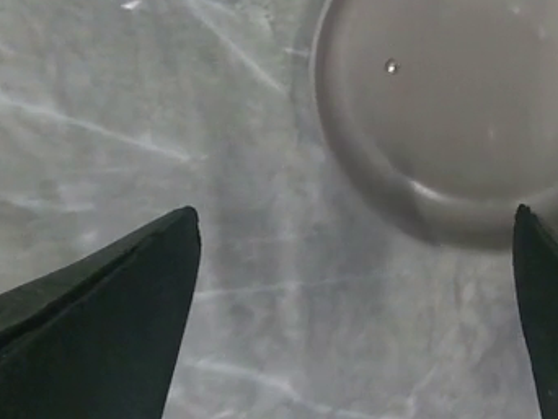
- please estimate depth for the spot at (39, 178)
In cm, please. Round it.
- 23 cm
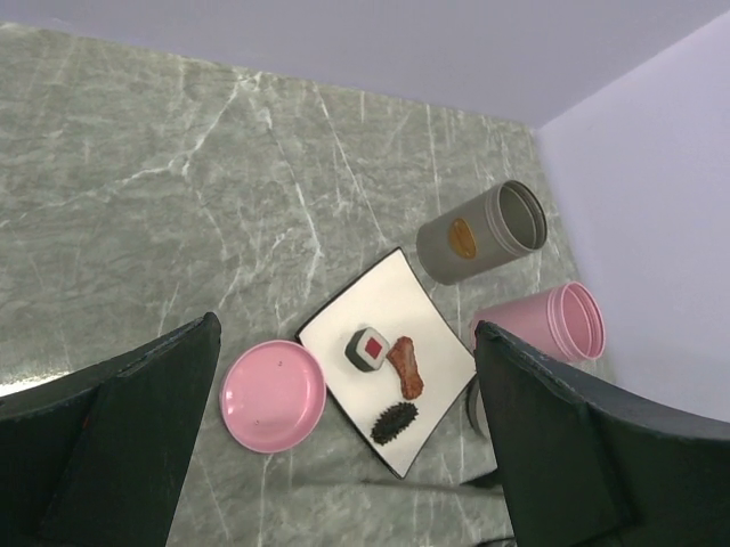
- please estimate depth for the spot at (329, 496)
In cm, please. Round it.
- 48 cm
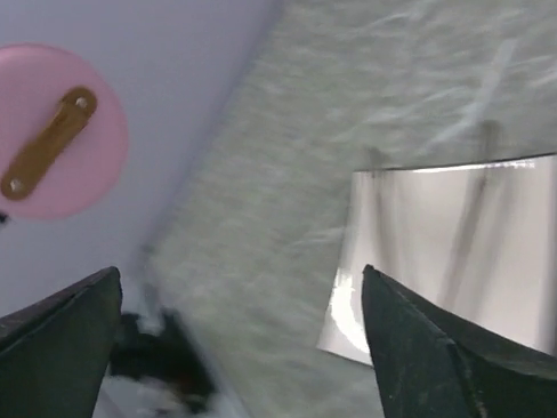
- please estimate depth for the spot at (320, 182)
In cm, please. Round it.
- 62 cm
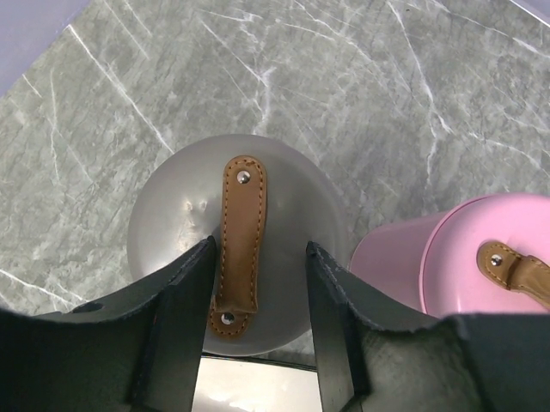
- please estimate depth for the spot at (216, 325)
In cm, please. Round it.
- 15 cm
